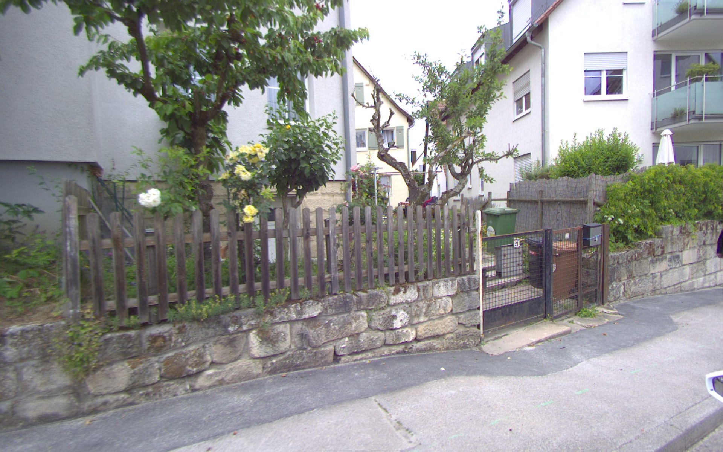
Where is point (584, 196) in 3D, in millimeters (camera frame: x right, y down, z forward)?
(4045, -570, 6800)

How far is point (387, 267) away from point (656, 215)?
674 centimetres

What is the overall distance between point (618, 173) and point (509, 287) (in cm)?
300

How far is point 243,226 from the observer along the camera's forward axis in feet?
10.2

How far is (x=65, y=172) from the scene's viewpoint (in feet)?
13.5

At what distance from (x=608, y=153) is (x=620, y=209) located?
1328mm

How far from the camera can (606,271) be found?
6.47m

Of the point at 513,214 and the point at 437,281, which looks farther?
the point at 513,214

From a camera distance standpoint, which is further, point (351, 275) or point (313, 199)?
point (313, 199)

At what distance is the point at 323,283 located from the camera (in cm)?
357

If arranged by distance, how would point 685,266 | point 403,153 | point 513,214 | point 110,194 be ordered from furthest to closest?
point 403,153
point 513,214
point 685,266
point 110,194

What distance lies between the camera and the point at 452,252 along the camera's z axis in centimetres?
444

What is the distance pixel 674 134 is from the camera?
12021mm

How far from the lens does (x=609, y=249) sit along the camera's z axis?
6774 millimetres

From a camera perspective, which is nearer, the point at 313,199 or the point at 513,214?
the point at 313,199

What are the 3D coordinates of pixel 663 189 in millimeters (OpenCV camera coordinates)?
(6166, -781, 7639)

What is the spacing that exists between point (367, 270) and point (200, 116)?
217 centimetres

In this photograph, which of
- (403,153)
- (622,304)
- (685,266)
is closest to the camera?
(622,304)

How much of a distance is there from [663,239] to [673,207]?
1189 millimetres

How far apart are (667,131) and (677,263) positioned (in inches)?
253

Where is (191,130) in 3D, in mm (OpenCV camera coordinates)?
(-1676, -915, 3585)

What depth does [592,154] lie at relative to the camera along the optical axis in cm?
770

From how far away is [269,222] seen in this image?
3223 millimetres
